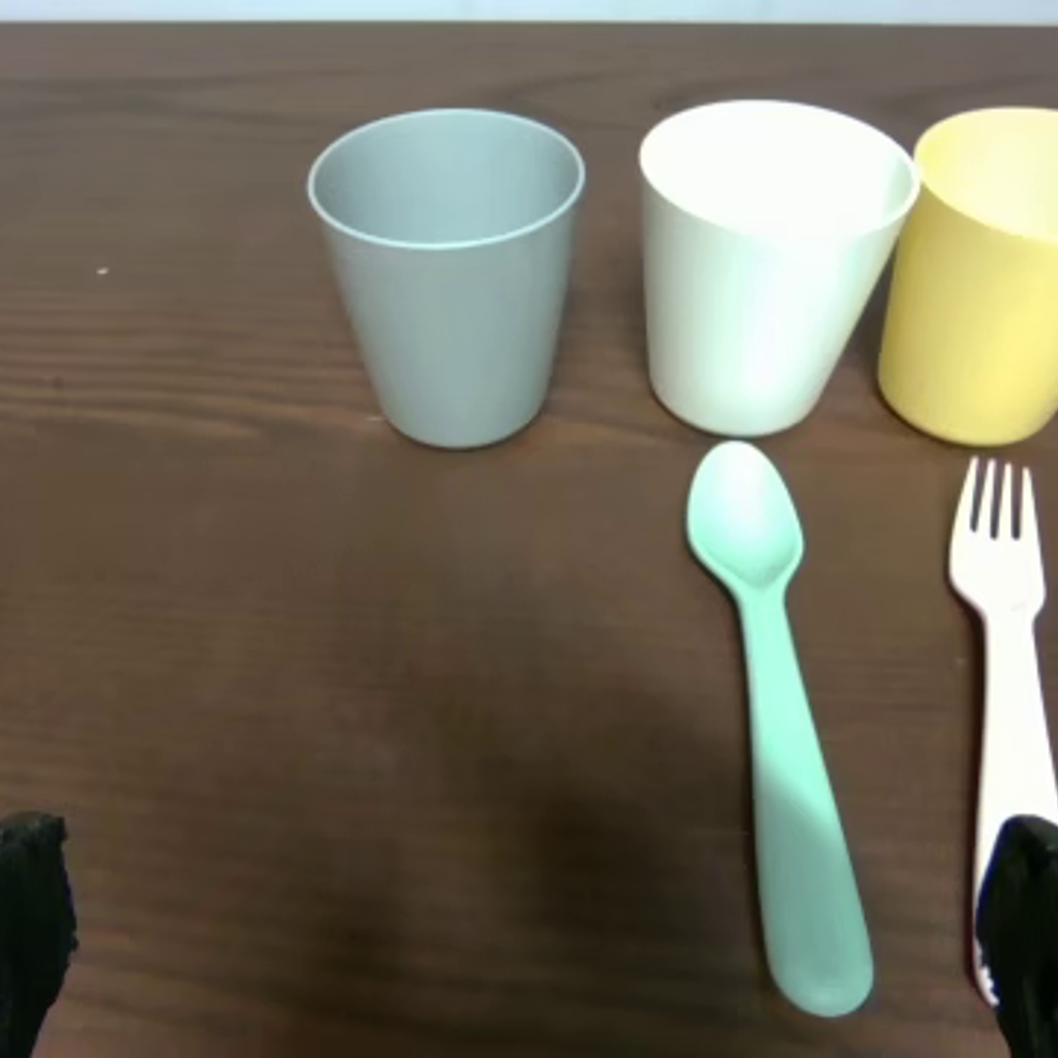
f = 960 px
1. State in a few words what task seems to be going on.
Arranging cups and cutlery on a table.
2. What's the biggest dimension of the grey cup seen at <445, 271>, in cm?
close to 10.1 centimetres
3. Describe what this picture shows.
A grey cup, a white cup and a yellow cup stand in a row on a dark wooden table, with a mint green spoon and a pale fork in front of them and dark gripper tips at the lower edges.
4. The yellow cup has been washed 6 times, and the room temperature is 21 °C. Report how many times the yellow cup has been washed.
The yellow cup has been washed 6 times.
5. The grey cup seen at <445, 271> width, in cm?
About 6.7 centimetres across.
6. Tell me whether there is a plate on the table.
No, there is no plate in view.
